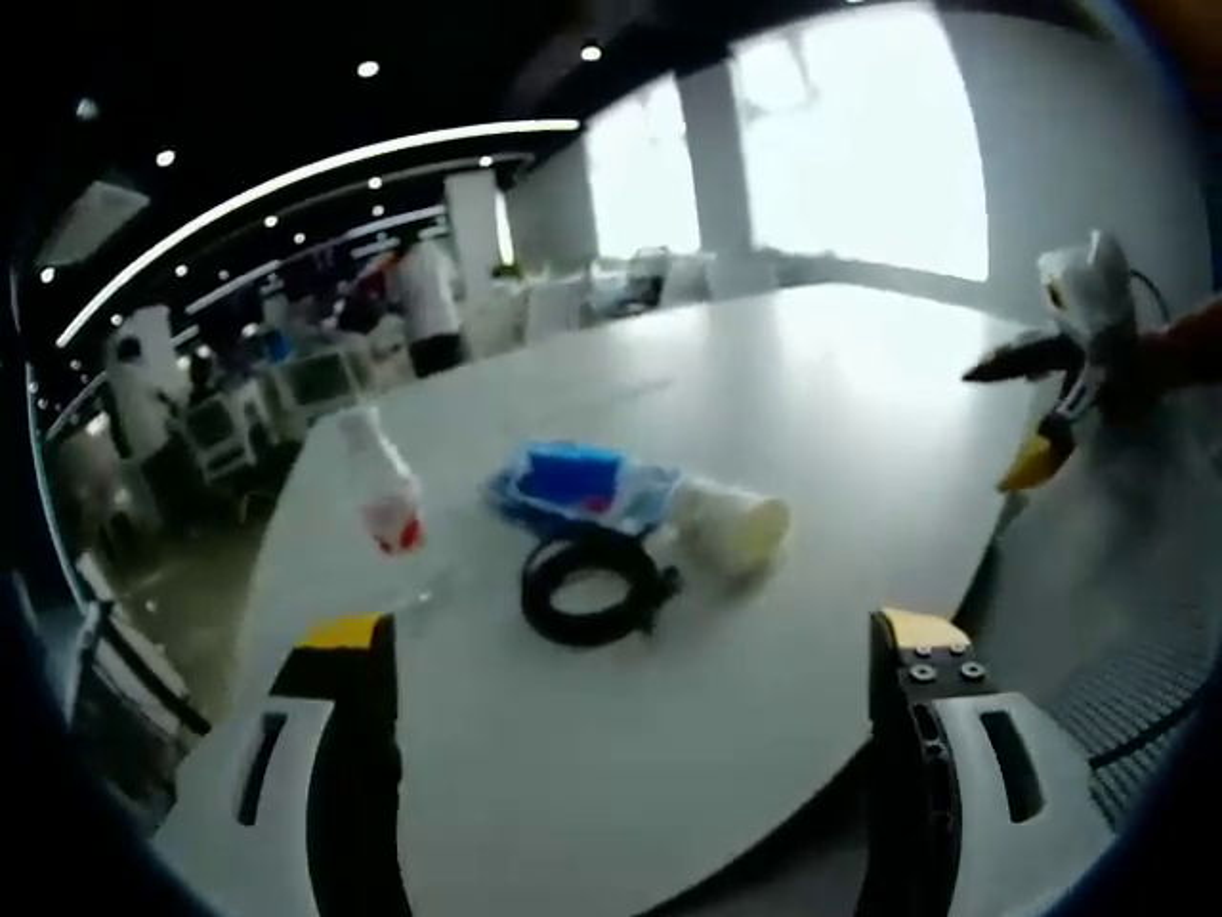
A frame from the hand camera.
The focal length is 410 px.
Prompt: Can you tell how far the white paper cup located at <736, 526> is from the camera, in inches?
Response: 11 in

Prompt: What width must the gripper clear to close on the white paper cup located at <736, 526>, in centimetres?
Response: 6 cm

